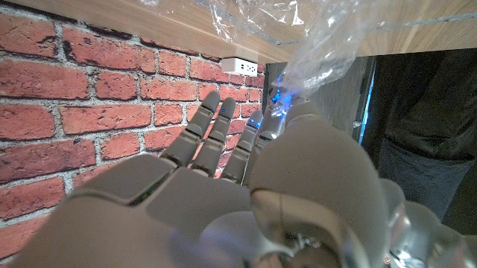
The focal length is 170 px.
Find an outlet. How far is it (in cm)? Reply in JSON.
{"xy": [235, 66], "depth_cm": 58.8}
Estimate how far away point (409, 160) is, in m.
0.783
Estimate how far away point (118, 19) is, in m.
0.316
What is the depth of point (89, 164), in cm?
38.4
